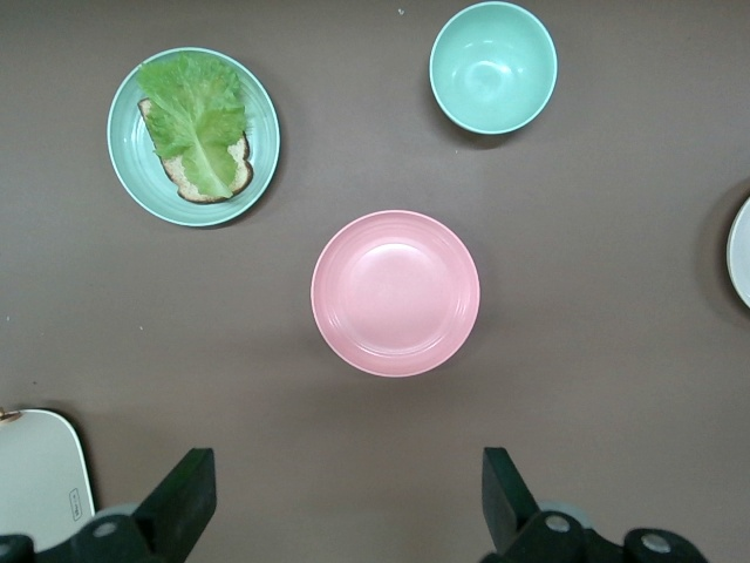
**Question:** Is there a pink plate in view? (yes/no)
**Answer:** yes

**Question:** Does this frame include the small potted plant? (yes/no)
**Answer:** no

